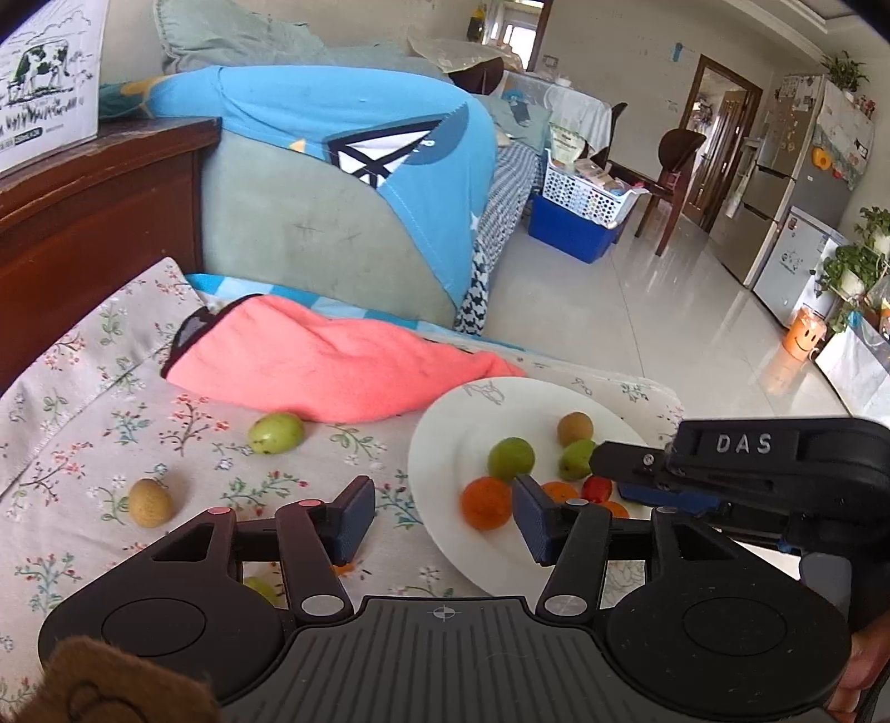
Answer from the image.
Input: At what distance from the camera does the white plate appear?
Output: 28.1 cm
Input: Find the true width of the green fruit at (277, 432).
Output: 2.6 cm
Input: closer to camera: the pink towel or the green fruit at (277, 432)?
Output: The green fruit
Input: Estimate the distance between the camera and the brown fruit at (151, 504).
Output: 18.1 cm
